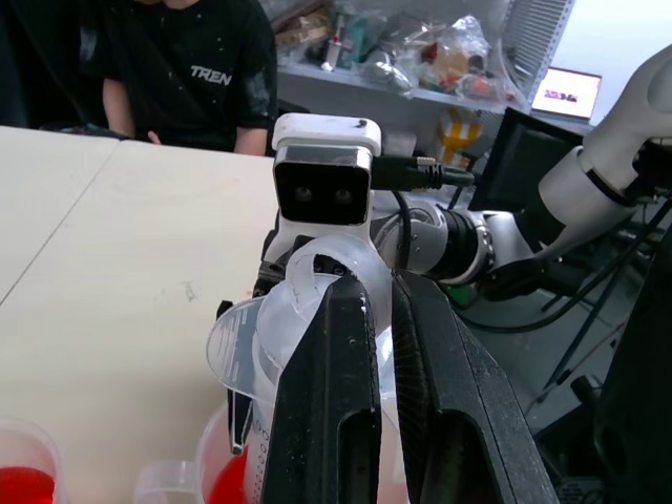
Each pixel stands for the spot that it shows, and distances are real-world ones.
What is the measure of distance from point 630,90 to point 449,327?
11.01 inches

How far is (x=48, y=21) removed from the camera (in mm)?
847

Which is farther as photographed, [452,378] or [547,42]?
[547,42]

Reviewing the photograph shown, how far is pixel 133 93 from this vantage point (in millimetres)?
906

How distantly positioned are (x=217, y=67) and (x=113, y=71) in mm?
223

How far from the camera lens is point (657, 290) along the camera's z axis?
23.2 cm

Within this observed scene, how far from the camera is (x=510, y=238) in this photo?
1.120ft

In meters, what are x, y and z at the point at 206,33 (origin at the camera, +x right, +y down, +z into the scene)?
(-0.272, -0.479, 0.874)

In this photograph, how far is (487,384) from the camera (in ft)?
0.205

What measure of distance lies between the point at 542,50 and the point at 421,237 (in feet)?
4.851

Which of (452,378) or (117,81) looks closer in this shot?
(452,378)

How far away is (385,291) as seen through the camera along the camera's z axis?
0.108 m

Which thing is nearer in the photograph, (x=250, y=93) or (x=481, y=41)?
(x=250, y=93)

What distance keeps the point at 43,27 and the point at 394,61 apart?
971 millimetres

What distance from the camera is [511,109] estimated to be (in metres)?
1.111

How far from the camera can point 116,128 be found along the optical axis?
941mm

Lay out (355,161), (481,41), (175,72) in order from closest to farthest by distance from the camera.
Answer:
(355,161) → (175,72) → (481,41)

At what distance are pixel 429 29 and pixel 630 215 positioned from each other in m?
1.312

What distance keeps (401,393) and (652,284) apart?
9.36 inches

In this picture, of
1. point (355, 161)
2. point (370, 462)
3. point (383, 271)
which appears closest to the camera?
point (370, 462)

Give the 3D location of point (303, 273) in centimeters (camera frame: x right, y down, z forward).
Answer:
(-0.8, 0.5, 11.8)

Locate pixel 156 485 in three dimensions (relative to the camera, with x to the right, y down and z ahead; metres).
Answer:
(-0.074, 0.096, 0.173)

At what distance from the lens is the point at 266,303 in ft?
0.397
